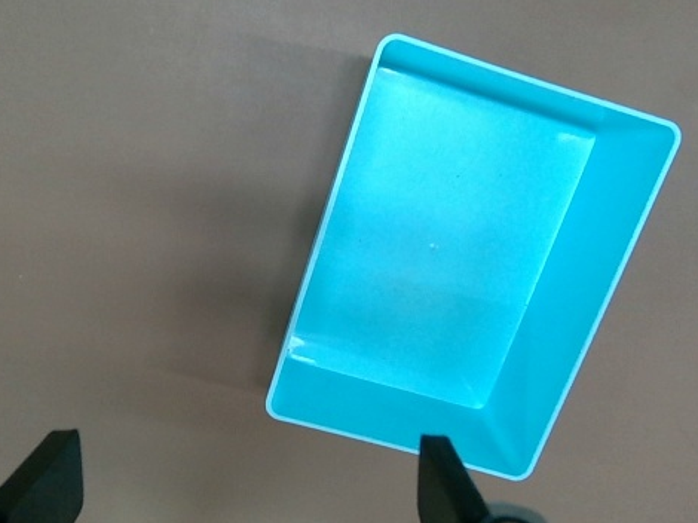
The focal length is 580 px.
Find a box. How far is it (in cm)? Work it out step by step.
Location: (609, 283)
Edges: (412, 451), (533, 78)
Apparent size = sqrt((533 - 412)^2 + (451 - 78)^2) = 392 px
Real size: about 33.3 cm
Distance from the camera = focal length * real size / apparent size = 580 * 33.3 / 392 = 49.3 cm
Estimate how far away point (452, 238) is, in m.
0.55
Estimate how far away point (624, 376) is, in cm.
58.7
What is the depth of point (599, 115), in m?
0.47
